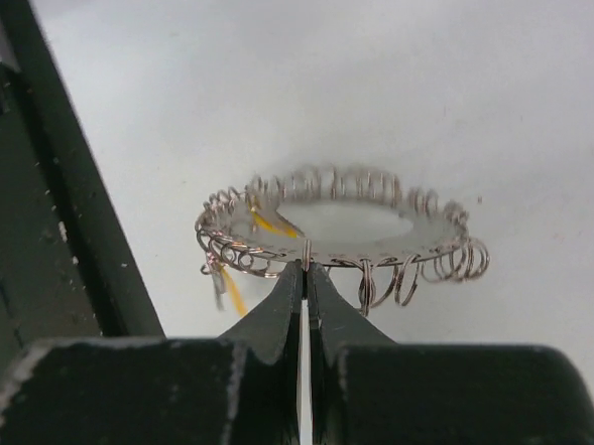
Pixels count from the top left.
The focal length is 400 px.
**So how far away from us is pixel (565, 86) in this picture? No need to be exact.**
0.28 m.

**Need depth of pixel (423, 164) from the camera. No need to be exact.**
0.29 m.

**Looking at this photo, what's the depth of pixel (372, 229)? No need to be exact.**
0.28 m.

